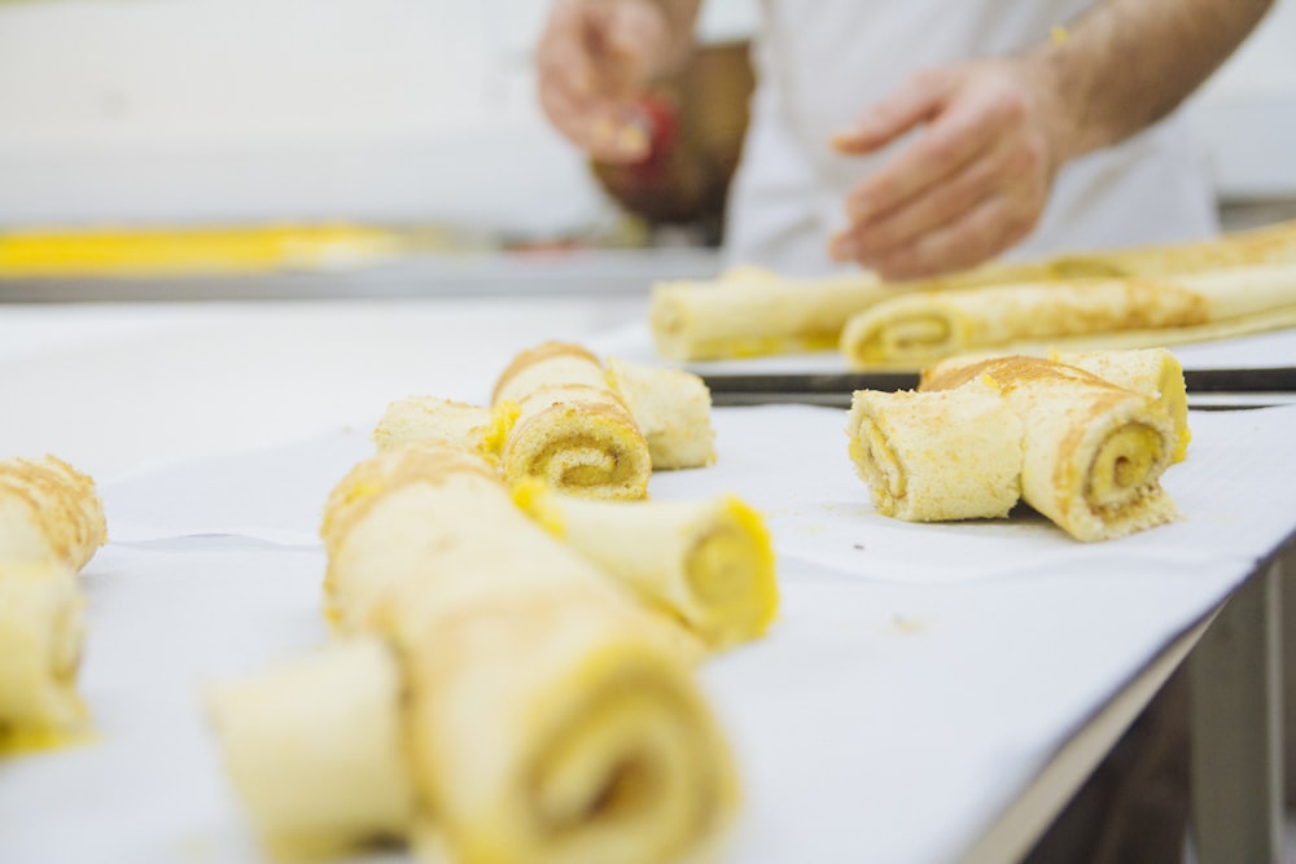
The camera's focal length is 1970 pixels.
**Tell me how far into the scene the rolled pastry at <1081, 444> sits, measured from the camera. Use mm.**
716 mm

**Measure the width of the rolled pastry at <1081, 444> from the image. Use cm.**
5.5 cm

